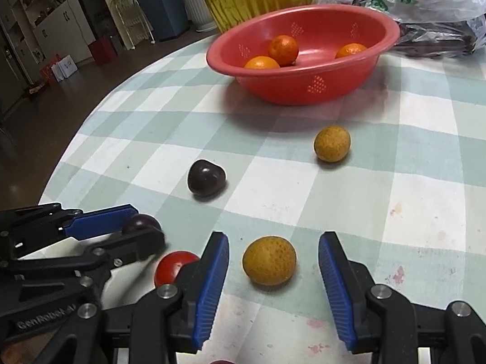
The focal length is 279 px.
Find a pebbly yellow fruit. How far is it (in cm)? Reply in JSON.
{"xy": [268, 261], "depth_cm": 13.5}
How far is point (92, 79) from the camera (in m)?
2.353
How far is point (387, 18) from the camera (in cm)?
24.3
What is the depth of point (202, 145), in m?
0.251
